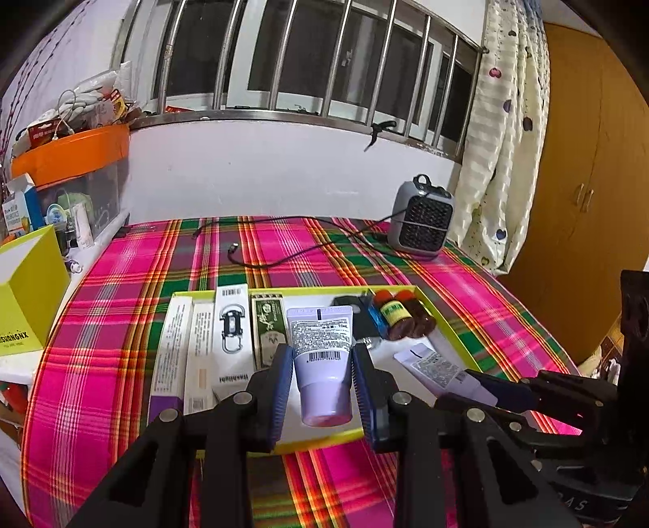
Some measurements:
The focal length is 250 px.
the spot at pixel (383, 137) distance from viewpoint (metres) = 0.627
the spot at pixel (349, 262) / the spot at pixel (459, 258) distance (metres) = 0.289
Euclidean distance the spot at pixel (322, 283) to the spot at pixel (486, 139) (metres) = 0.797
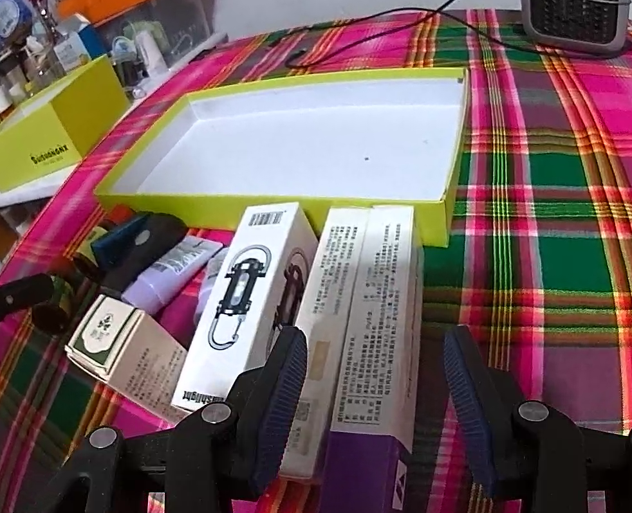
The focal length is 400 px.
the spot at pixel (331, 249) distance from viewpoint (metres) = 0.177
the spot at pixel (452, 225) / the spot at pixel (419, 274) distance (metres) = 0.052
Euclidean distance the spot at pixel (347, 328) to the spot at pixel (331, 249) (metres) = 0.042
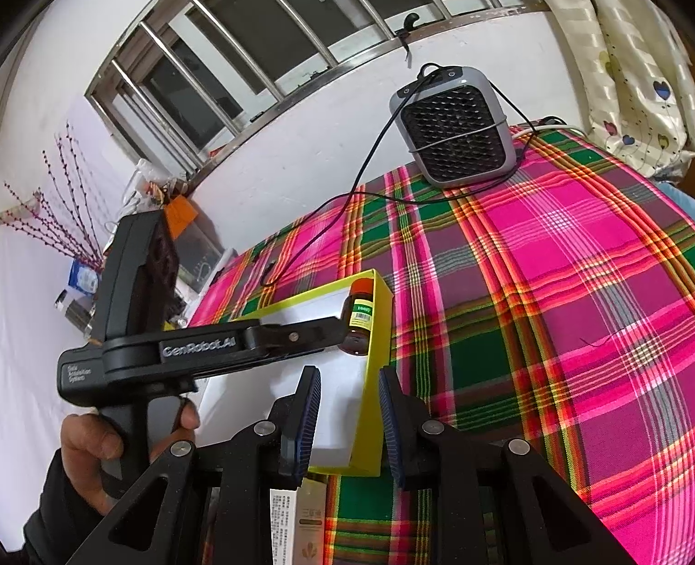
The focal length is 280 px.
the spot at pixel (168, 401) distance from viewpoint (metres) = 0.124
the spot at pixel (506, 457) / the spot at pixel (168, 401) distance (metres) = 0.160
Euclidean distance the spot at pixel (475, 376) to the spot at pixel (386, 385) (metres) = 0.077
